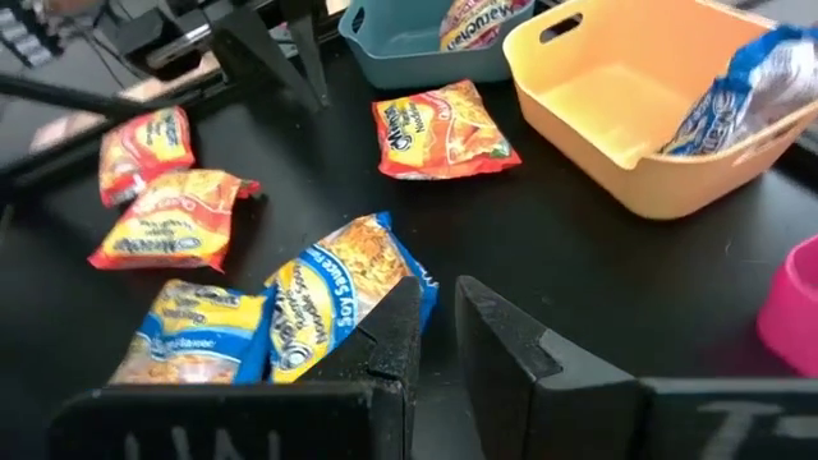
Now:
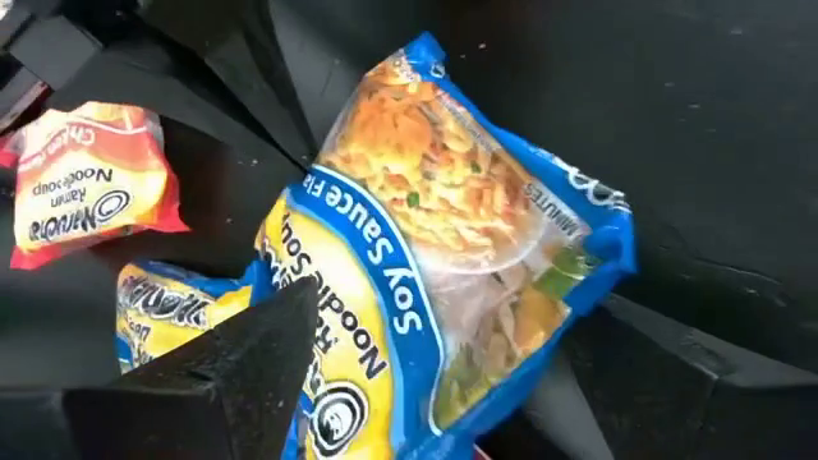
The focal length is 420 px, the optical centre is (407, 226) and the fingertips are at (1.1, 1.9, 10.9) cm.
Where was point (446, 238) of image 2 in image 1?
[371, 290]
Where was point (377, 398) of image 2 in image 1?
[318, 353]
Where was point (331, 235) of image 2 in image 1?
[320, 279]
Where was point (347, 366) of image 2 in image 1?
[307, 337]
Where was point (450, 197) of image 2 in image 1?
[378, 275]
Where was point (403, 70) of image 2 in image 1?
[373, 222]
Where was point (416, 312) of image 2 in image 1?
[349, 317]
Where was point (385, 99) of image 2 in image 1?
[362, 230]
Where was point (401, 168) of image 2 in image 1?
[362, 259]
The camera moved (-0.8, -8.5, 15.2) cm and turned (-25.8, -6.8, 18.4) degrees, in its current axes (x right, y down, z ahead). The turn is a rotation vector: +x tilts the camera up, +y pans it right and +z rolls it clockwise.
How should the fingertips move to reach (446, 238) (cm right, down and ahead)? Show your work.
Same point in image 1: (371, 290)
Lens distortion: small
Without the rotation = (371, 290) rotated by (25.8, 6.8, -18.4) degrees = (412, 100)
Parallax in y = 100 - 238 = -138 px
Pixels from centre = 100 - 226 = -126 px
Depth = (focal length * move down - pixels from centre * move ahead) / parallax = (420 * (-8.5) - (-126) * 15.2) / (-138) = (-3570 - (-1915.2)) / (-138) = -1654.8 / (-138) = 12.0 cm
Right of the camera = (x - centre x) * depth / focal length = (446 - 407) * 12.0 / 420 = 1.1 cm
Down from the camera = (y - centre y) * depth / focal length = (238 - 226) * 12.0 / 420 = 0.3 cm
From the fingertips = (right, down, depth) - fingertips = (1.1, 0.3, 12.0) - (1.1, 1.9, 10.9) = (0.0, -1.6, 1.1) cm
Between the fingers? no
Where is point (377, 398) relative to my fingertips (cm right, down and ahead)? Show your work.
Same point in image 1: (318, 353)
Lens distortion: small
Without the rotation = (318, 353) rotated by (25.8, 6.8, -18.4) degrees = (384, 175)
Parallax in y = 175 - 398 = -223 px
Pixels from centre = 175 - 226 = -51 px
Depth = (focal length * move down - pixels from centre * move ahead) / parallax = (420 * (-8.5) - (-51) * 15.2) / (-223) = (-3570 - (-775.2)) / (-223) = -2794.8 / (-223) = 12.5 cm
Right of the camera = (x - centre x) * depth / focal length = (377 - 407) * 12.5 / 420 = -0.9 cm
Down from the camera = (y - centre y) * depth / focal length = (398 - 226) * 12.5 / 420 = 5.1 cm
From the fingertips = (right, down, depth) - fingertips = (-0.9, 5.1, 12.5) - (1.1, 1.9, 10.9) = (-2.0, 3.2, 1.6) cm
Between the fingers? no
